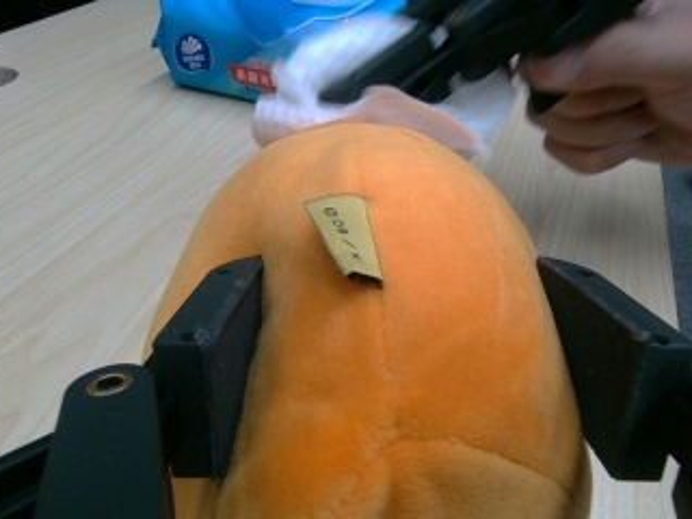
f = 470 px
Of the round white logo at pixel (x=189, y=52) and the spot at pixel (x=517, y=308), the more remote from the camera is the round white logo at pixel (x=189, y=52).
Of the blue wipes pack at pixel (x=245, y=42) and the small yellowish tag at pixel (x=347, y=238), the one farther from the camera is the blue wipes pack.
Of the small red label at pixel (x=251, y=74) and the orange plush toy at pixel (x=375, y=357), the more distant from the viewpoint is the small red label.
